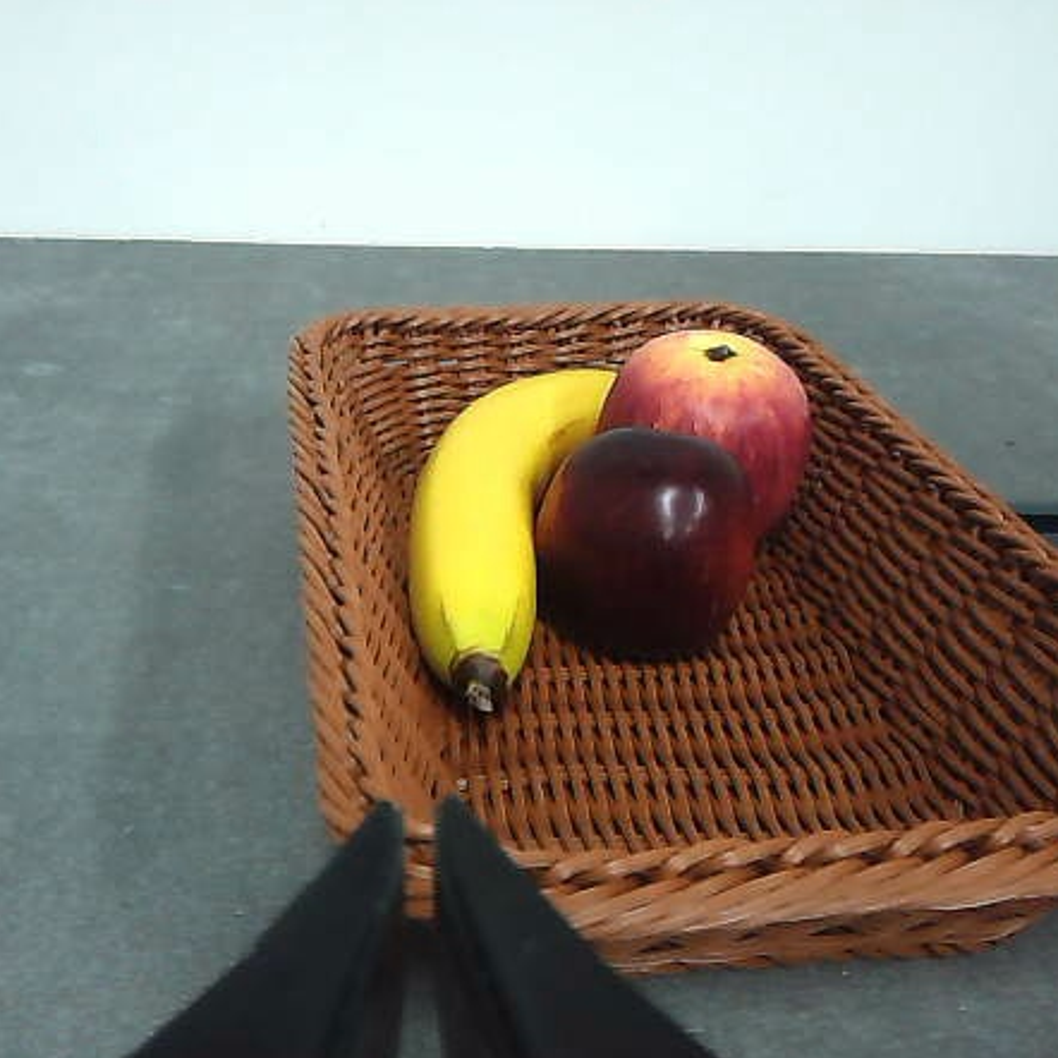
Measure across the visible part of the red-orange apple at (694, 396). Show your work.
Real span ≈ 6.7 cm
Edge pixels: (633, 355), (803, 470)
Span in the image = √((803 − 633)² + (470 − 355)²) = 205 px
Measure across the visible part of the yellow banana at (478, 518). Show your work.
Real span ≈ 3.9 cm
Edge pixels: (414, 498), (532, 536)
Span in the image = √((532 − 414)² + (536 − 498)²) = 124 px
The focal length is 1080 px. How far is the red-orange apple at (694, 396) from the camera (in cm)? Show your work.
Distance from the camera = focal length × real span ÷ span in the image = 1080 × 6.7 ÷ 205 = 35.3 cm
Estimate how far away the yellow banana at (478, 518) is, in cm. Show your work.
Distance from the camera = focal length × real span ÷ span in the image = 1080 × 3.9 ÷ 124 = 34.0 cm
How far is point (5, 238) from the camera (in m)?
0.707
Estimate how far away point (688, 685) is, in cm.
32.0
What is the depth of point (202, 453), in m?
0.462
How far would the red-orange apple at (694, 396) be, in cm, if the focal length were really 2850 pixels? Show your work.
Distance from the camera = focal length × real span ÷ span in the image = 2850 × 6.7 ÷ 205 = 93.1 cm
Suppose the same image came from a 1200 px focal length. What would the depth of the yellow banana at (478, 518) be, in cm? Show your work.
Distance from the camera = focal length × real span ÷ span in the image = 1200 × 3.9 ÷ 124 = 37.7 cm
